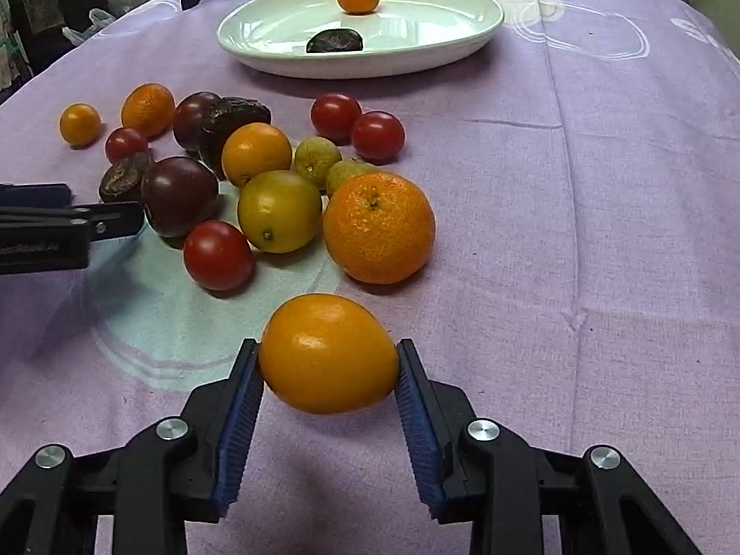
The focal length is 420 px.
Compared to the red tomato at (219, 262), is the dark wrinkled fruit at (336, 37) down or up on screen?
up
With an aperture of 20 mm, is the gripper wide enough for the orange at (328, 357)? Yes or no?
no
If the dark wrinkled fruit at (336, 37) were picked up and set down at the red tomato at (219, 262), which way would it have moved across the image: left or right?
left
